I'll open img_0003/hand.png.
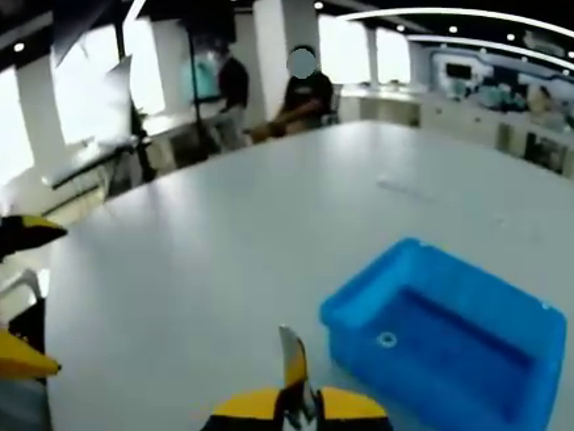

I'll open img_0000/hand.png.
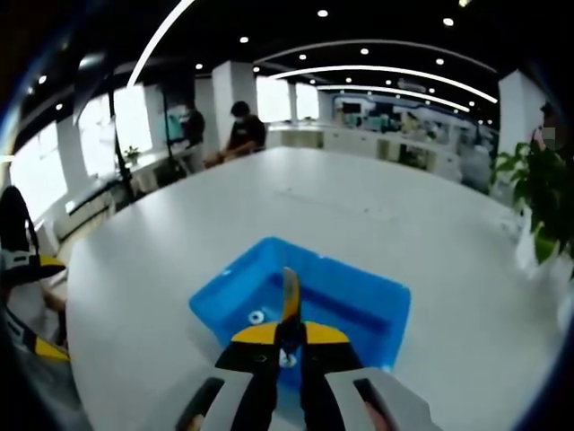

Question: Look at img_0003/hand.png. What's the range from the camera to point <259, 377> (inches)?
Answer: It's 7.2 inches away.

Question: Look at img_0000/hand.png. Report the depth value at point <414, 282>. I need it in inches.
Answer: About 8.3 inches.

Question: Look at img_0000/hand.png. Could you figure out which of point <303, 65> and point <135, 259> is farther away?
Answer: That would be point <303, 65>.

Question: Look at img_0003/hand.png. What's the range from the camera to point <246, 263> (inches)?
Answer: 12.4 inches or so.

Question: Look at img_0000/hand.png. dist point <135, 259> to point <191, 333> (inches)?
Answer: It's about 8.6 inches.

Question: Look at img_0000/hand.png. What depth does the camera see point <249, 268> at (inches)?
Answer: The camera is 8.1 inches from point <249, 268>.

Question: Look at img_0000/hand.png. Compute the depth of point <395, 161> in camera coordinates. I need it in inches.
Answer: Approximately 136.2 inches.

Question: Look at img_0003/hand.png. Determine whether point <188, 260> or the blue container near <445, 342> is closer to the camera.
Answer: The blue container near <445, 342> is closer to the camera.

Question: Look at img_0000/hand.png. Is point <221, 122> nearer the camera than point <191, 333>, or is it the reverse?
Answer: It looks like point <191, 333> is nearer.

